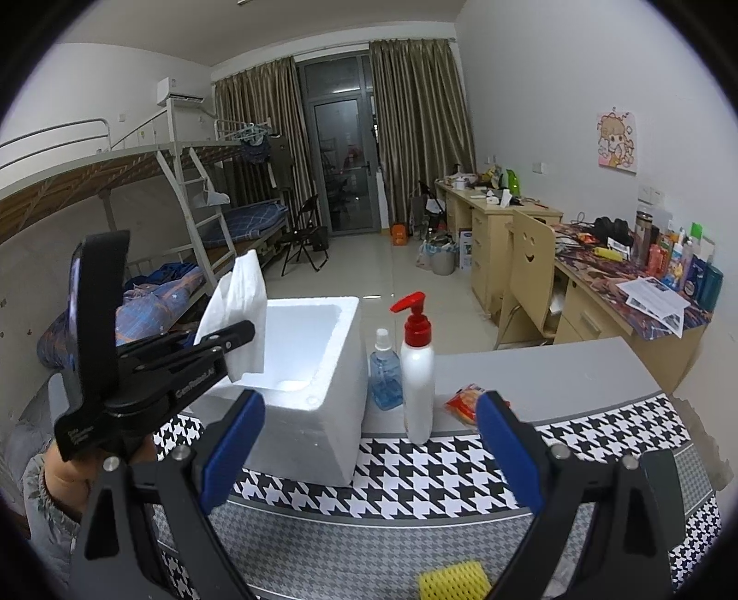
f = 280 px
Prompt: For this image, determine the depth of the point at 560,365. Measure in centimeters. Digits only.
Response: 40.9

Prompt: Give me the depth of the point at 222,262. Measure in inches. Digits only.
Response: 68.6

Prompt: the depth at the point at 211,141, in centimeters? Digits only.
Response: 170.2

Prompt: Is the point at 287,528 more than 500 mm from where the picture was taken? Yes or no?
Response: no

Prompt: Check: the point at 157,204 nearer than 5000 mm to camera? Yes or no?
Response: yes

